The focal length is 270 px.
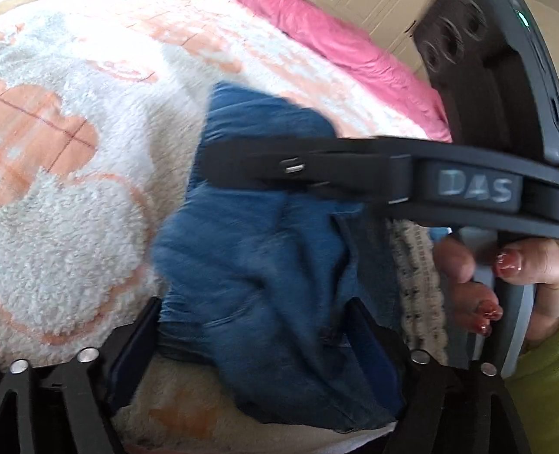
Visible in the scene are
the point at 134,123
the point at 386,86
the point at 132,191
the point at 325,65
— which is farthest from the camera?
the point at 386,86

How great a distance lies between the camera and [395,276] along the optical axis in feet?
0.643

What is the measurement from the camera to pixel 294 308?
0.320 ft

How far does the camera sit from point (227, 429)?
0.099 metres

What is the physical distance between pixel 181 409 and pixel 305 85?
42.3 centimetres

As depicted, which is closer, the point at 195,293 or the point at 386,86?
the point at 195,293

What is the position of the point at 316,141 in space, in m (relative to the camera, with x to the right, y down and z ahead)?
(0.012, -0.026, 0.079)

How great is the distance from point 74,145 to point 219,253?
10.6cm

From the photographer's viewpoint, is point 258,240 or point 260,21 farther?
point 260,21

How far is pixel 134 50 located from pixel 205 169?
217 mm

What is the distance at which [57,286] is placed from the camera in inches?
3.13

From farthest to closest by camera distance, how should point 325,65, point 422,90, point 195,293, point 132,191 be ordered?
1. point 422,90
2. point 325,65
3. point 132,191
4. point 195,293

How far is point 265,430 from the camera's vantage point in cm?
10.9

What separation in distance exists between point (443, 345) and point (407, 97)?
0.933 metres

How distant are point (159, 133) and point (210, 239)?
0.097 m

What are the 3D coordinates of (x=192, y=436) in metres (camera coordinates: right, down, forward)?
(-0.037, 0.094, 0.088)

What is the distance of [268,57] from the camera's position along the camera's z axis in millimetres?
376

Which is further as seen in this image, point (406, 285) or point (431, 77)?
point (406, 285)

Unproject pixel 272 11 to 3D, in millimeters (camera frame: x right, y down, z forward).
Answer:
(-1, -631, 594)

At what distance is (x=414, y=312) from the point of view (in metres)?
0.183

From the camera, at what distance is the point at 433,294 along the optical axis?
0.674 feet

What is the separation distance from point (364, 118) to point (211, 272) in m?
0.469

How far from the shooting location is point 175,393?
93 mm
